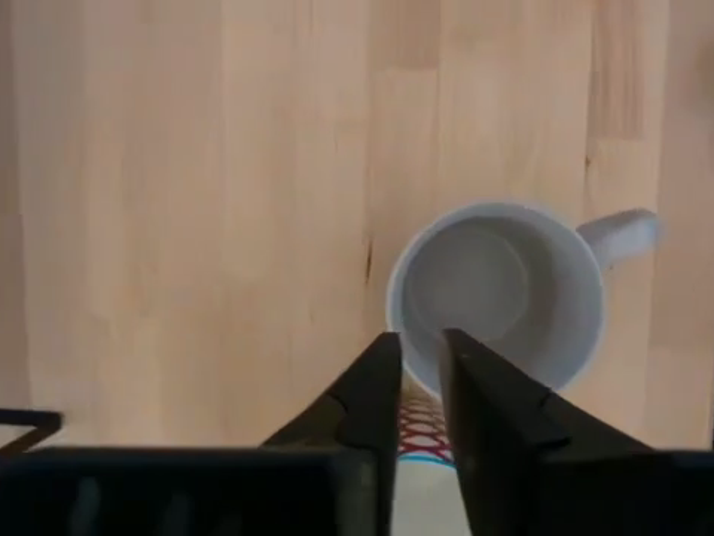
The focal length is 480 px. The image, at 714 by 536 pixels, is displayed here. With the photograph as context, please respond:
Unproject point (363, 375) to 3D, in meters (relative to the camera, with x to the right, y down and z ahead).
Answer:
(0.001, 0.018, 0.082)

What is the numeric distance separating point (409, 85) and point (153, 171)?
17.9cm

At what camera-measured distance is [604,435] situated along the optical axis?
60 mm

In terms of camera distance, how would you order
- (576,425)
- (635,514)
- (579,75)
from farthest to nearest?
(579,75) → (576,425) → (635,514)

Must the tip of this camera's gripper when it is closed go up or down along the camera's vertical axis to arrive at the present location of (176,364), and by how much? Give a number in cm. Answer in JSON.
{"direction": "down", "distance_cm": 4.6}

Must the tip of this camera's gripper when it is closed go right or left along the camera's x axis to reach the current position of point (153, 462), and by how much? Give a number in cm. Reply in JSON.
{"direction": "left", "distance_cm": 2.7}

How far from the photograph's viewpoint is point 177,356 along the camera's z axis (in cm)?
33.4

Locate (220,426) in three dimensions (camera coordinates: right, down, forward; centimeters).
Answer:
(-9.6, 11.2, 33.8)

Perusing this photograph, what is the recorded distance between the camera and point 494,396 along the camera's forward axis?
72 mm

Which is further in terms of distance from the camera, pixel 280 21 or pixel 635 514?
pixel 280 21

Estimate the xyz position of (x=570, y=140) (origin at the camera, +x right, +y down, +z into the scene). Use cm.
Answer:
(13.9, -8.3, 31.1)

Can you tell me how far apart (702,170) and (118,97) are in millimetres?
389

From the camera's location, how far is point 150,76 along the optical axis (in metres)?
0.322

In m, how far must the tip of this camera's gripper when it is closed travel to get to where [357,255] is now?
0.216

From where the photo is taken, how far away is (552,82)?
1.012ft

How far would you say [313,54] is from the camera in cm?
31.5

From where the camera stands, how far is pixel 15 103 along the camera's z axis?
32.7 centimetres

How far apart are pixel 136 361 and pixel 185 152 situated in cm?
14.7

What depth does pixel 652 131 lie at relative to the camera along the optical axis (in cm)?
30.8

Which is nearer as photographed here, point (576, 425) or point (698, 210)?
point (576, 425)

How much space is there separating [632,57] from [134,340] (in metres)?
0.380

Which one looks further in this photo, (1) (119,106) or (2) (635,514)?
(1) (119,106)

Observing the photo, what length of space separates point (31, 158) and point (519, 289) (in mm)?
339

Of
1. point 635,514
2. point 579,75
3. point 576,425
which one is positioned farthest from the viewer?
point 579,75

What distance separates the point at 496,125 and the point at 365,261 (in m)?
0.123

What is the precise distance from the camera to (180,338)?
333 mm

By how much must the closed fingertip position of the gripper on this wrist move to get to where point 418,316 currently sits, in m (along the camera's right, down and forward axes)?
(0.028, 0.011, 0.206)
